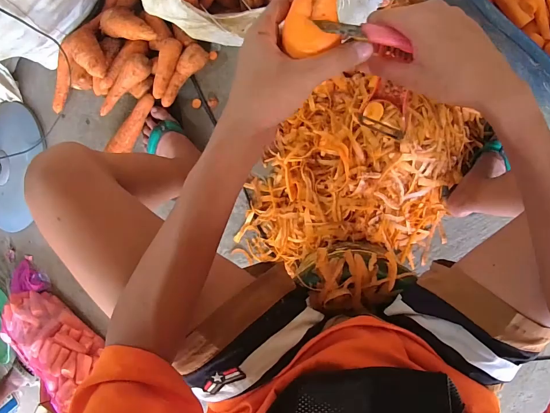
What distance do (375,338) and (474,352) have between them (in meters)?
0.118

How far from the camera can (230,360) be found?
36.9 cm

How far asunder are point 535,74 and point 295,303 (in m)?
0.574

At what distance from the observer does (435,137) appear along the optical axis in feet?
2.097

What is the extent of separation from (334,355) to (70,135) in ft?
2.960

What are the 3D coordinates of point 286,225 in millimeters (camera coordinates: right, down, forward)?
(24, 41, 772)

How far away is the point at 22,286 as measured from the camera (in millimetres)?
920

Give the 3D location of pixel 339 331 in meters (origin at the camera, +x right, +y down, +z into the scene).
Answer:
(0.073, 0.143, 0.387)

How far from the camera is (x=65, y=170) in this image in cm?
31.2

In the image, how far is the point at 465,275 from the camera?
0.374m

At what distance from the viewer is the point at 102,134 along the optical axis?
86.3 centimetres

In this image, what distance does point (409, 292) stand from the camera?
44.7 cm

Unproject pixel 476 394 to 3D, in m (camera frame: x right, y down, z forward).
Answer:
(0.229, 0.215, 0.320)

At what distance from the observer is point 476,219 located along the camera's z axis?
0.740 metres

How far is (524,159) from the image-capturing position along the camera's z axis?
23.5cm
